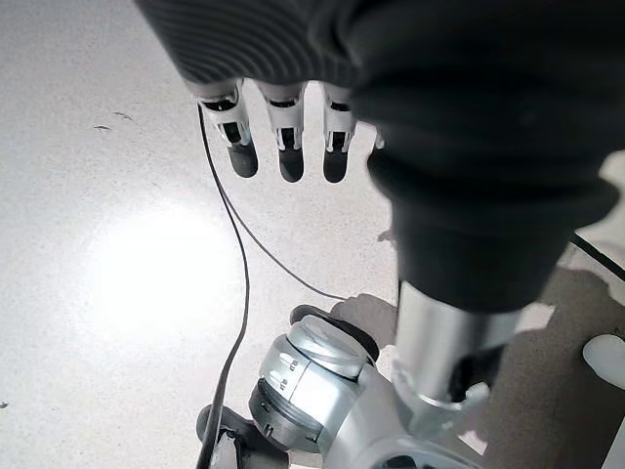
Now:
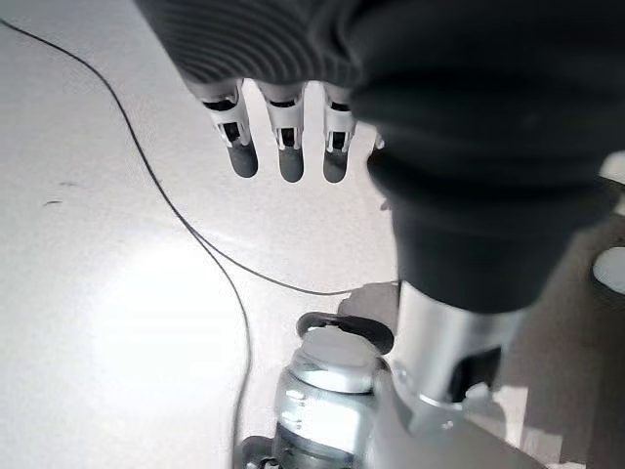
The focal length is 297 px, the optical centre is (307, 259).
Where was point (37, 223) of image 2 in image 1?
[82, 142]
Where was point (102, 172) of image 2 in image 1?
[157, 115]
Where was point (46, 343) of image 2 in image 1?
[53, 255]
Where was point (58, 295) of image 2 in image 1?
[79, 214]
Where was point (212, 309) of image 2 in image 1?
[218, 273]
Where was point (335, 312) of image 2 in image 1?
[330, 312]
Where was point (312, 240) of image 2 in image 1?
[330, 240]
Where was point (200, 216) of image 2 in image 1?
[235, 184]
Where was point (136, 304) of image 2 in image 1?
[149, 246]
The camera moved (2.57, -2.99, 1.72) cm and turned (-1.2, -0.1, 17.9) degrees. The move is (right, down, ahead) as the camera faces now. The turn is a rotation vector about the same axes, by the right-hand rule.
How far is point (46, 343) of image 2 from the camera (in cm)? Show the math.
Same point in image 1: (53, 255)
Lens distortion: small
Without the rotation = (53, 255) rotated by (1.2, 0.1, -17.9) degrees = (65, 327)
Disparity in x = 65 − 46 = 19 px
Pixels from centre = 65 − 307 = -242 px
Depth = (focal length × move right − pixels from centre × move ahead) / disparity = (297 × 2.57 − (-242) × 1.72) / 19 = (763.29 − (-416.24)) / 19 = 1179.53 / 19 = 62.1 cm
